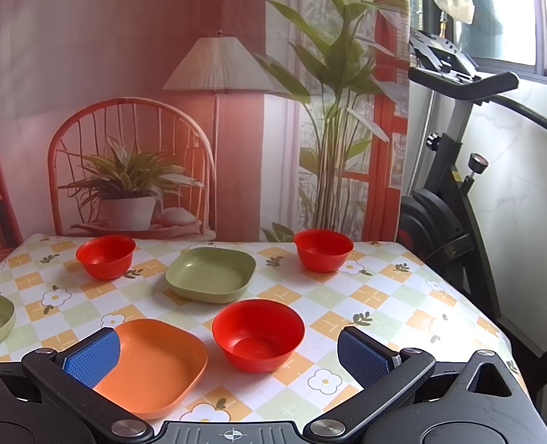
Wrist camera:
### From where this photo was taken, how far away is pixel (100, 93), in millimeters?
639 millimeters

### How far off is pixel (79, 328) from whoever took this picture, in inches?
17.3 inches

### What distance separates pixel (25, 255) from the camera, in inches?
24.4 inches

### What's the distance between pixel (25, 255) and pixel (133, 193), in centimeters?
30.8 centimeters

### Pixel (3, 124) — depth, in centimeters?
58.7 centimeters

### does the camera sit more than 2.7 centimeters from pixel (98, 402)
Yes

